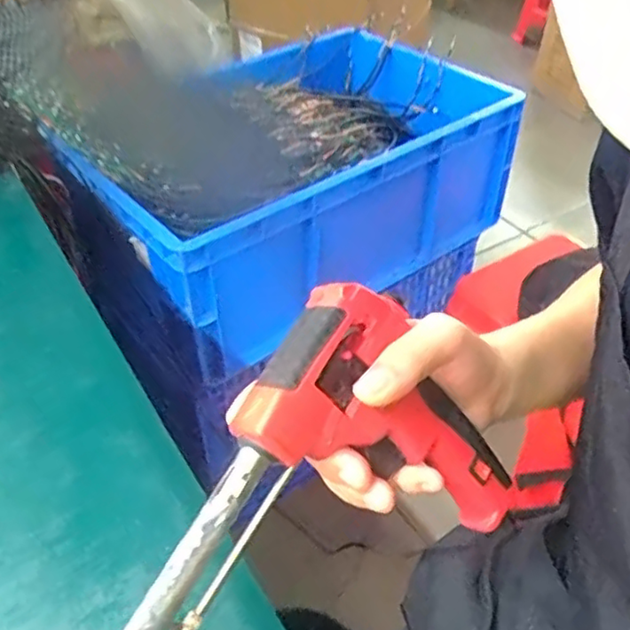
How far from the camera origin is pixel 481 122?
93.6 cm

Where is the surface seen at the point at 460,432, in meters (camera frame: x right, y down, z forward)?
(0.071, 0.057, 0.317)

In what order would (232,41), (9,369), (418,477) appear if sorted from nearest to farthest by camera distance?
(418,477) → (9,369) → (232,41)

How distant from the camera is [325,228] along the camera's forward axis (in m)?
0.835

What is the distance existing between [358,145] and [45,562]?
720 millimetres

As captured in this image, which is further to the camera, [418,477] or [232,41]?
[232,41]

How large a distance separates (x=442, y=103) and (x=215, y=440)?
64.1cm

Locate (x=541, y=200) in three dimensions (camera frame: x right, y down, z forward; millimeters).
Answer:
(773, -392, 2214)

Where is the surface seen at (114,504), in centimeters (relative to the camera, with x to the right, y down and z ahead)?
(-10.7, 10.1, 34.6)

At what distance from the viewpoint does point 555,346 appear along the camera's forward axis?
372mm

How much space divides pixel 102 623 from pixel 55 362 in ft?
0.573

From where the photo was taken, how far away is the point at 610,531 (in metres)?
0.292

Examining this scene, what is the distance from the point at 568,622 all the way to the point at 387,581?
264mm

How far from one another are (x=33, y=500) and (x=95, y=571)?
0.057 meters

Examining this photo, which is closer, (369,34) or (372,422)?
(372,422)

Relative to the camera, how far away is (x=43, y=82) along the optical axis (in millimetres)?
993

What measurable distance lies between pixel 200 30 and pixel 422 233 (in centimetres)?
128.3

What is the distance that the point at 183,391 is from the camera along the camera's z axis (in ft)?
3.020

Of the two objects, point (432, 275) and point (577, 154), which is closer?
point (432, 275)

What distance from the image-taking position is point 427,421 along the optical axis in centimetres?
30.1

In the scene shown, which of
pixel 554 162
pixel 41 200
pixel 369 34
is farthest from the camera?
pixel 554 162

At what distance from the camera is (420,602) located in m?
0.492

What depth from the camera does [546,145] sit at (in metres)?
2.178
